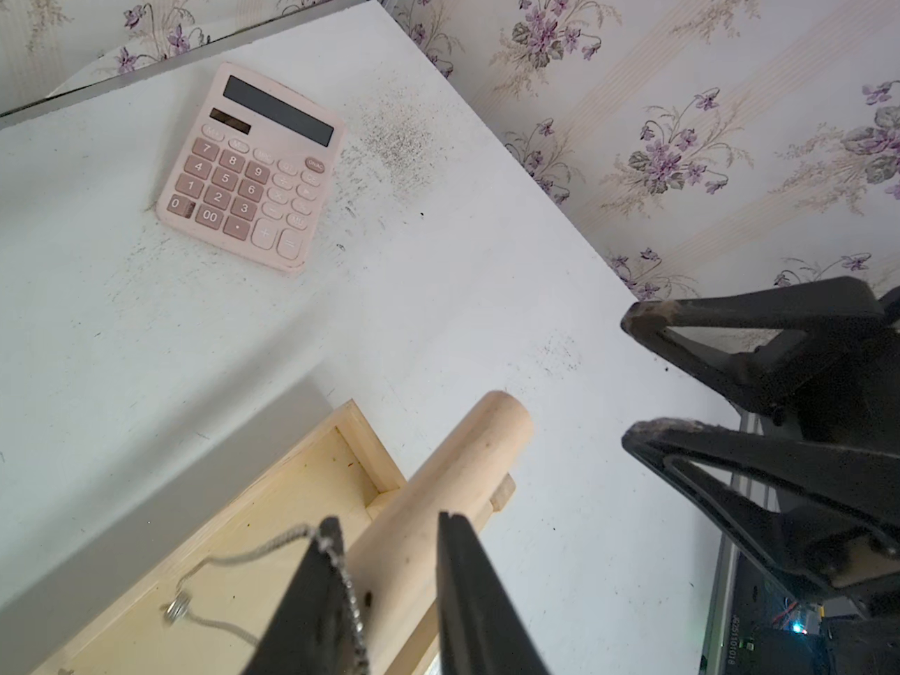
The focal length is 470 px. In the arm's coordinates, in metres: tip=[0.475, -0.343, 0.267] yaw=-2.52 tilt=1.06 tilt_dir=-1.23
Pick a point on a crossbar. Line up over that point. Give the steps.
Crossbar: at (467, 454)
Going straight down, the gripper lands at: (376, 540)
Error right in the image ≈ 0.026 m
Error up in the image ≈ 0.019 m
Image right, in the arm's axes = (cos(yaw), sin(yaw)) = (cos(-2.52), sin(-2.52)) = (-0.813, -0.582)
Image up, in the arm's axes = (-sin(yaw), cos(yaw)) = (0.582, -0.813)
Move = error right · image right + error up · image up = 0.026 · (-0.813, -0.582) + 0.019 · (0.582, -0.813) = (-0.010, -0.031) m
Goal = tip + move = (0.475, -0.343) + (-0.010, -0.031) = (0.465, -0.374) m
Distance to move = √((-0.010)² + (-0.031)²) = 0.033 m
Lined up before moving (within 0.02 m)? 0.033 ≥ 0.02, so no
